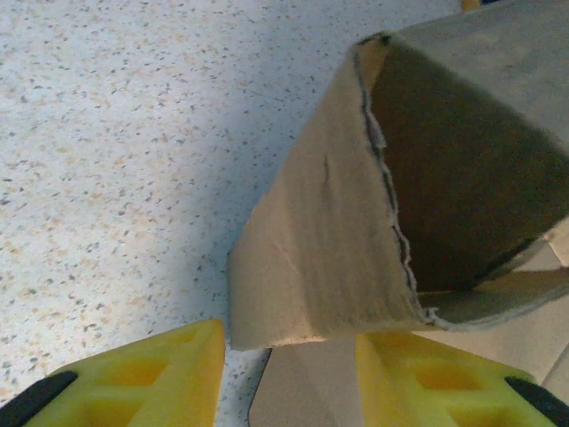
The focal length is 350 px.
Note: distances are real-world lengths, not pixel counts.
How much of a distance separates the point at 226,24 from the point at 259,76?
4.5 cm

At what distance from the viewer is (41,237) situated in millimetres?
171

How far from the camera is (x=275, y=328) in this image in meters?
0.124

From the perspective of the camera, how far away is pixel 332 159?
8.1 cm

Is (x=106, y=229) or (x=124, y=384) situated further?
(x=106, y=229)

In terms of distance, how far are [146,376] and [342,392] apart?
6.66 inches

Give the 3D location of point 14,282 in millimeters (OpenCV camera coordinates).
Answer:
(-128, 33, 162)

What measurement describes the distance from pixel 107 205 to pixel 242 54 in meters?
0.142

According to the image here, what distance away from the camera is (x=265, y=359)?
197 mm

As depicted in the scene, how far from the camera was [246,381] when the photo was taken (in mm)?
190

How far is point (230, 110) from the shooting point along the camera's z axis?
9.14 inches

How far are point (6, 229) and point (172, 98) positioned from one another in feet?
0.379

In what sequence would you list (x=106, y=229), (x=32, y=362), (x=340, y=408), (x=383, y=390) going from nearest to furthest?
(x=383, y=390) < (x=32, y=362) < (x=106, y=229) < (x=340, y=408)

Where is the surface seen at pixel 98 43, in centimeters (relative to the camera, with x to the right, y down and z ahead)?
(-11.4, -10.4, 20.9)

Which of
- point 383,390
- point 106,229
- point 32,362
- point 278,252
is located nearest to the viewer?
point 383,390

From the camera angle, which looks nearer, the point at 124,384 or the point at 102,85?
the point at 124,384

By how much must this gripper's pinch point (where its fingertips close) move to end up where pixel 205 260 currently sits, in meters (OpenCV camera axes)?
(-0.047, -0.007, 0.107)

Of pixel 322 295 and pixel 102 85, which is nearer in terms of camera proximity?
pixel 322 295

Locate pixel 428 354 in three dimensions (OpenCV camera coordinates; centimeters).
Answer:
(3.0, 2.9, 7.1)

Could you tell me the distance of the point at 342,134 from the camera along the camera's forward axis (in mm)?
77

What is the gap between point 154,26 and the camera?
22.7 centimetres

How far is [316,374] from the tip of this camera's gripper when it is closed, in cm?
13.0

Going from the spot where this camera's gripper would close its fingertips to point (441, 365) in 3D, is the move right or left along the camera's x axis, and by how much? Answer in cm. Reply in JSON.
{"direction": "right", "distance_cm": 3.0}

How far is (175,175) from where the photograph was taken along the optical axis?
20.6 centimetres

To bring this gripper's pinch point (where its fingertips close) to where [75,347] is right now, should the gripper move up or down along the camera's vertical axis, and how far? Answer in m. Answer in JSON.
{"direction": "down", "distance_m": 0.030}

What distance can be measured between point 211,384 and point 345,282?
4.0cm

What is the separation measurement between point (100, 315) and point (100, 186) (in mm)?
68
